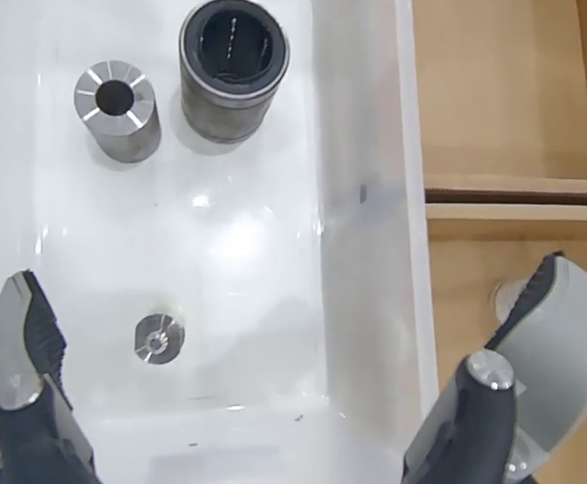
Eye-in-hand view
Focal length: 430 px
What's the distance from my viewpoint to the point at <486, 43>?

309 millimetres

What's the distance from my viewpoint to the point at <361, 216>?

231 millimetres

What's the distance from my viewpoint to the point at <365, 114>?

224 millimetres

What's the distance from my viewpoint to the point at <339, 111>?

262 millimetres

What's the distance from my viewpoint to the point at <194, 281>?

255 millimetres

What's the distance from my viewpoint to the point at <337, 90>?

264 millimetres

